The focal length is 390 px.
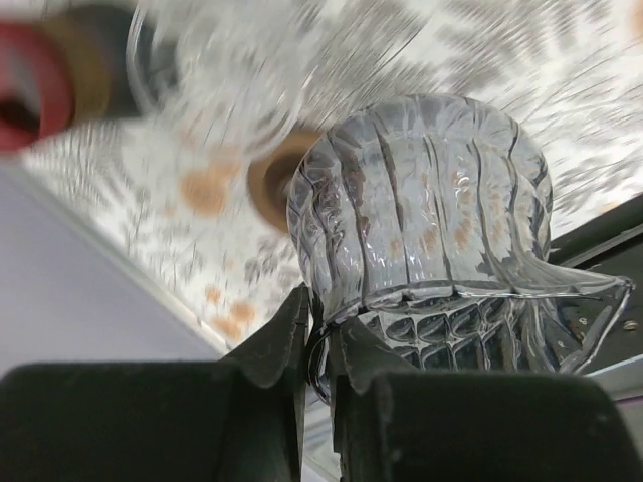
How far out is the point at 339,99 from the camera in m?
0.302

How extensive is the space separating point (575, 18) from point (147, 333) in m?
0.506

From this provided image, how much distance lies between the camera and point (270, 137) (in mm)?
325

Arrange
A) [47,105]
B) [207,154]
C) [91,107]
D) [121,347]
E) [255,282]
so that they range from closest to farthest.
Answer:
1. [47,105]
2. [91,107]
3. [207,154]
4. [255,282]
5. [121,347]

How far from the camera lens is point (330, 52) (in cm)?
28.6

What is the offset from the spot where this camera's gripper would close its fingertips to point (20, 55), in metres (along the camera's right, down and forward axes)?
(-0.151, -0.115, 0.047)

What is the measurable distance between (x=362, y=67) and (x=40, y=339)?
1.292ft

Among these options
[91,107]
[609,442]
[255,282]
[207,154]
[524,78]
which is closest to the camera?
[609,442]

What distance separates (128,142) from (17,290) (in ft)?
0.645

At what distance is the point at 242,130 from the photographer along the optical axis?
325 millimetres

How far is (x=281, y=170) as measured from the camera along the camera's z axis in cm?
32.2

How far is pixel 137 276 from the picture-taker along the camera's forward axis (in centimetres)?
44.4

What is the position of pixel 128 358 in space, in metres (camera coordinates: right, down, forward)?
(-0.221, 0.130, 0.442)

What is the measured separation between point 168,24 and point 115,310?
32.1cm

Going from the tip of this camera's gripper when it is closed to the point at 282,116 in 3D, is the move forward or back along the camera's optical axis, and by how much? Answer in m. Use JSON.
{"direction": "forward", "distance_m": 0.166}

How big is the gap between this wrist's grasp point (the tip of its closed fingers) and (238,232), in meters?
0.245

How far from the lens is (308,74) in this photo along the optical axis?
296 millimetres

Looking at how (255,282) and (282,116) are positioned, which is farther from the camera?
(255,282)

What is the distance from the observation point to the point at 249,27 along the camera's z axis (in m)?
0.285

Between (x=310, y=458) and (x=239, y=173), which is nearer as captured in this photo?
(x=239, y=173)

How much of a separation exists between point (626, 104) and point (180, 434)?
1.153 ft

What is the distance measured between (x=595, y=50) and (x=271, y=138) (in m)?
0.239

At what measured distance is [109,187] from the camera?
0.373 meters

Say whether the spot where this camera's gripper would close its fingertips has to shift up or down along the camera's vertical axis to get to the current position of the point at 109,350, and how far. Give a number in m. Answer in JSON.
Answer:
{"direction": "down", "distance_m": 0.098}

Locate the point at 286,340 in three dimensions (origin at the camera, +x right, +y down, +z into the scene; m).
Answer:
(-0.008, 0.022, 0.091)

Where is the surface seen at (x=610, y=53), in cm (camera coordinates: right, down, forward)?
(19.4, -12.9, 26.2)
